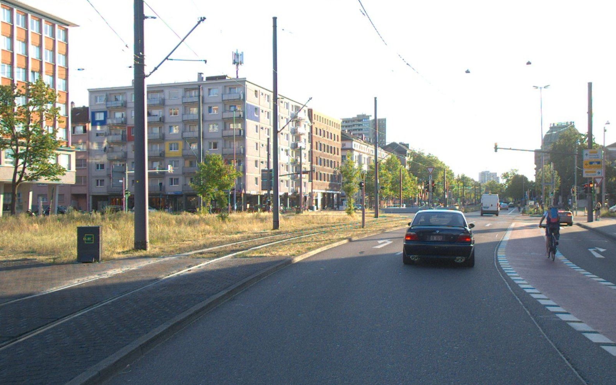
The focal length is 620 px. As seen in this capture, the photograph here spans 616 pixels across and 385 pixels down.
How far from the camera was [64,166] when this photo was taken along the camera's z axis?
76.2 meters

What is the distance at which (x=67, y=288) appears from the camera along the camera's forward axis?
11.8 meters

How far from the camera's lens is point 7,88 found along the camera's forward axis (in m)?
68.6

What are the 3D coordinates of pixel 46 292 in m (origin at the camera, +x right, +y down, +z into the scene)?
(-4.64, 1.70, 11.32)

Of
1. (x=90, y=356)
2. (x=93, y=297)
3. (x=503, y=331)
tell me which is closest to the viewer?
(x=90, y=356)

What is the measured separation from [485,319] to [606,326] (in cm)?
157

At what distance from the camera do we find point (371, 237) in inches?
1123

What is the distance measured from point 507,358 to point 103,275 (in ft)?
32.7

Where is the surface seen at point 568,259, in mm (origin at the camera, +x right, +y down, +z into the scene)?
(8037, 1958, 18885)

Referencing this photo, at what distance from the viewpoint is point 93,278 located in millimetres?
13382

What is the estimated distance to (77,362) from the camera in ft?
19.1

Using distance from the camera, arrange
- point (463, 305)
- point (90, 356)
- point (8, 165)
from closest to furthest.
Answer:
point (90, 356), point (463, 305), point (8, 165)

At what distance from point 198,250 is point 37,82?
60.0 metres

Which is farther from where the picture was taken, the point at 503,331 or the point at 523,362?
the point at 503,331

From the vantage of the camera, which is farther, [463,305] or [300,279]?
[300,279]

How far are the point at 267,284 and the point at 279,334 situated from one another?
4539 mm

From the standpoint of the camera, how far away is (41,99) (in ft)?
210

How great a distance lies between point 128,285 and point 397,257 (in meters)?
8.80

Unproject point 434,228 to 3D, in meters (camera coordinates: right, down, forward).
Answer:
(3.05, 0.83, 14.98)

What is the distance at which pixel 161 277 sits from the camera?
13217mm

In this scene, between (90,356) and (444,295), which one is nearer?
(90,356)

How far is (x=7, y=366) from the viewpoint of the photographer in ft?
19.8

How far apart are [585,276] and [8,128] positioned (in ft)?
201
